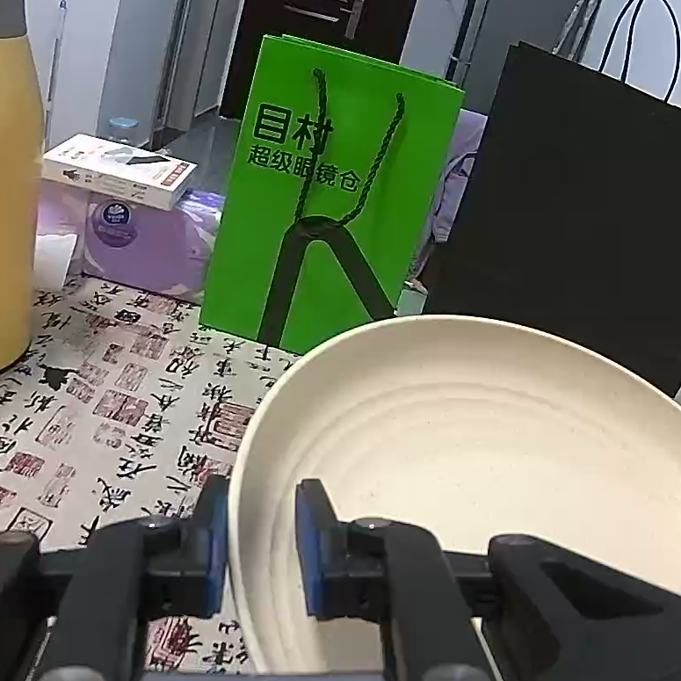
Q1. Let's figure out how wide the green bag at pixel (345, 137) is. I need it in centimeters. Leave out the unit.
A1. 17.4

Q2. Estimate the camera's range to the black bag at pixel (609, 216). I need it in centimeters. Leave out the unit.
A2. 50.6

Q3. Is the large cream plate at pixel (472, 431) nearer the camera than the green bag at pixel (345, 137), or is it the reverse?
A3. large cream plate

